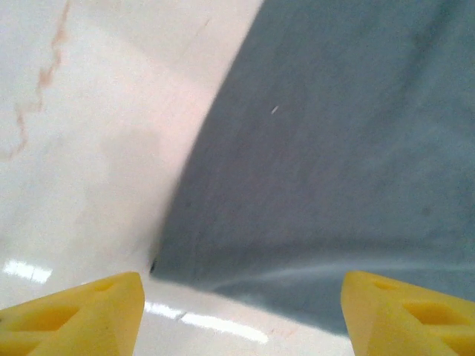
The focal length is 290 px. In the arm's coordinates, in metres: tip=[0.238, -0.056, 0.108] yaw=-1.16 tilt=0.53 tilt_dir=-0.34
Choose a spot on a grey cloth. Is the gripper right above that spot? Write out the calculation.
Grey cloth: pixel (330, 167)
Where the gripper would land: (186, 225)
Offset right in the image ≈ 0.105 m
Offset up in the image ≈ 0.033 m
Image right, in the arm's axes = (cos(yaw), sin(yaw)) = (cos(-1.16), sin(-1.16)) = (0.399, -0.917)
Image up, in the arm's axes = (-sin(yaw), cos(yaw)) = (0.917, 0.399)
Move = offset right × image right + offset up × image up = 0.105 × (0.399, -0.917) + 0.033 × (0.917, 0.399) = (0.072, -0.083) m
Target = tip + move = (0.238, -0.056) + (0.072, -0.083) = (0.310, -0.139) m
Length of the move = √(0.072² + (-0.083)²) = 0.110 m
Lined up (within 0.02 m)? 0.110 ≥ 0.02, so no
